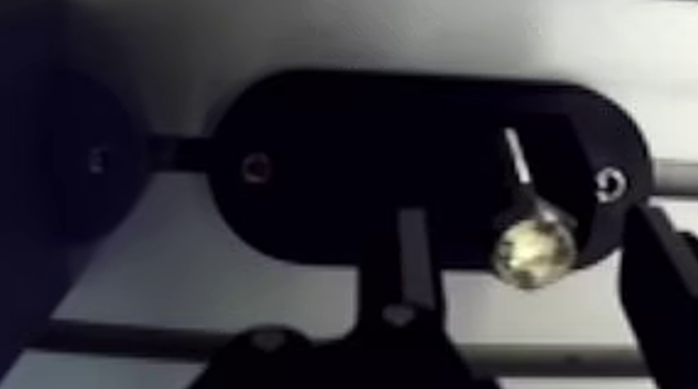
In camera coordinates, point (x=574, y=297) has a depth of 0.234 m.
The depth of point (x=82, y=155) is 0.213 m.
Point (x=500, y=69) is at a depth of 0.219 m.
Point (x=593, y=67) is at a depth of 0.219 m.
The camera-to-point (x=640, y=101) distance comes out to 0.221 m.
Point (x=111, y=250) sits 0.231 m from the camera.
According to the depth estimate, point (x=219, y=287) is 0.233 m from the camera.
